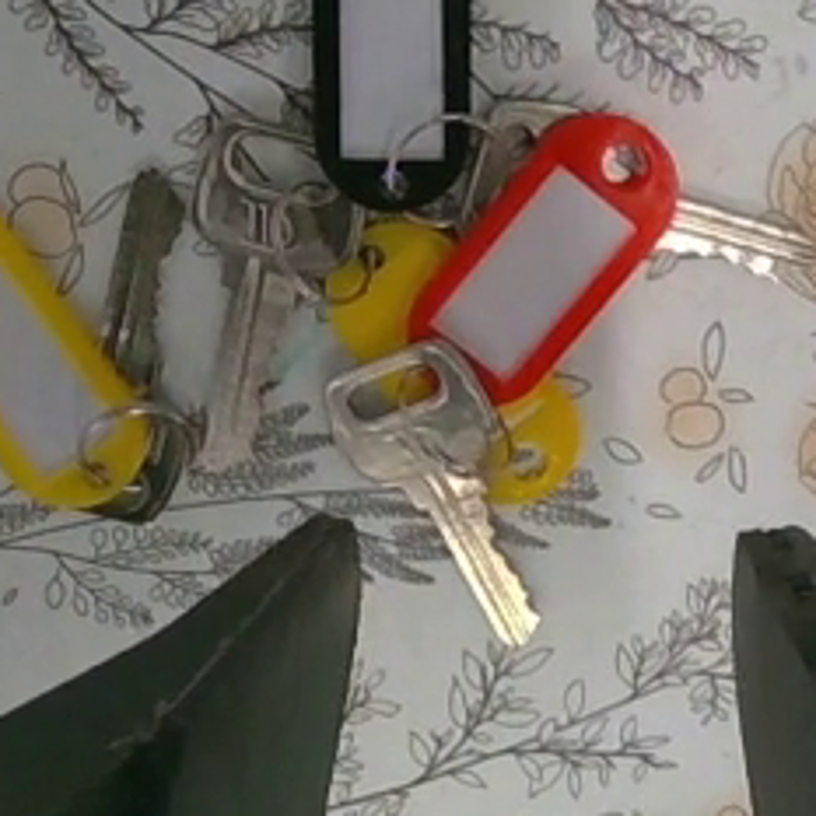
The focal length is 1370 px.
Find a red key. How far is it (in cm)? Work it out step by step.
Pixel: (583, 211)
Endpoints: (469, 356), (646, 130)
Span in pixels = sqrt((646 - 469)**2 + (356 - 130)**2) = 287 px
Actual span ~ 4.1 cm
Distance from the camera = focal length * actual span / span in pixels = 1370 * 4.1 / 287 = 19.6 cm
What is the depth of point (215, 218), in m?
0.195
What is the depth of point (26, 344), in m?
0.195
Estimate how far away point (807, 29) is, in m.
0.198
